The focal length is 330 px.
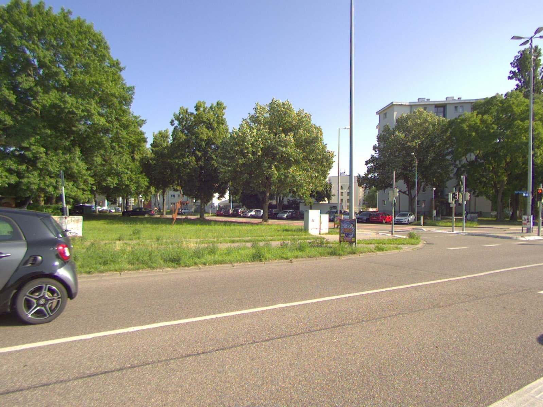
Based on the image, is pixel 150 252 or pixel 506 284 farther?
pixel 150 252

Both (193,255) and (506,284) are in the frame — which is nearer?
(506,284)

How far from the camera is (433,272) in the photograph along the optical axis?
8.43 metres

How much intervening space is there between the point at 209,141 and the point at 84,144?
14.1 meters

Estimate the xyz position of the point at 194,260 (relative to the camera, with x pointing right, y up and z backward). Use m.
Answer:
(-2.09, -1.49, -8.87)

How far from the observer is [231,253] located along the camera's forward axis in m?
10.5

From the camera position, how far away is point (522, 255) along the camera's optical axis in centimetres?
1186

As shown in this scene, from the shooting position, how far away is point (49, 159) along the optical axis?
27992 mm

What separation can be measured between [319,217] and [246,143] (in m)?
8.98

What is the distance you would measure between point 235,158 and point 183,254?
21355 mm

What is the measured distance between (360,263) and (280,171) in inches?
787

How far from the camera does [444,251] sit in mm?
12787

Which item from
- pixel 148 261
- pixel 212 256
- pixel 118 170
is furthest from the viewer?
pixel 118 170

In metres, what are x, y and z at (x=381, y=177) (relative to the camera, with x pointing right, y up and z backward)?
(17.88, 4.05, -55.62)

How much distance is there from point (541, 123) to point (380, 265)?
47.5 metres

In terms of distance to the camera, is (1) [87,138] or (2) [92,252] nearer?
(2) [92,252]

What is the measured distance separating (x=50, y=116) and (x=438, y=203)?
68.2 meters

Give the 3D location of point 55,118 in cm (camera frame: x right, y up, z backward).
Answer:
(-1973, 747, -2951)

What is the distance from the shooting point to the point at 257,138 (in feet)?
91.6

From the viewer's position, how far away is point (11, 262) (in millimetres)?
4034

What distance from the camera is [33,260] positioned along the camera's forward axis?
4.17 metres

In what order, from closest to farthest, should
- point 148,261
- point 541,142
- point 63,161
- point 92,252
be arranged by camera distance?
point 92,252 → point 148,261 → point 63,161 → point 541,142

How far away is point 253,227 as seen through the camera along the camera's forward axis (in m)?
23.9
